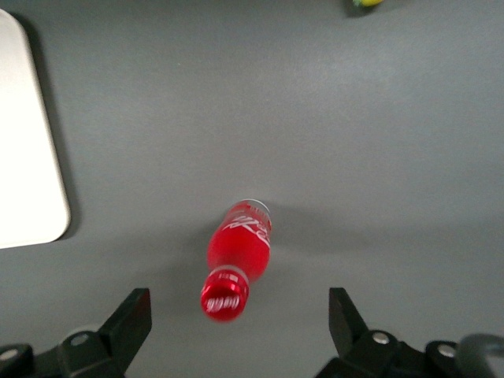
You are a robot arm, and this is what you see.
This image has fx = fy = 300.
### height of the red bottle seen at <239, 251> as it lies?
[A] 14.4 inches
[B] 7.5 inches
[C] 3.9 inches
[B] 7.5 inches

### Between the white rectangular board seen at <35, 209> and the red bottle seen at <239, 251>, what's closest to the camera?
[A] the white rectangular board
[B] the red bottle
[B] the red bottle

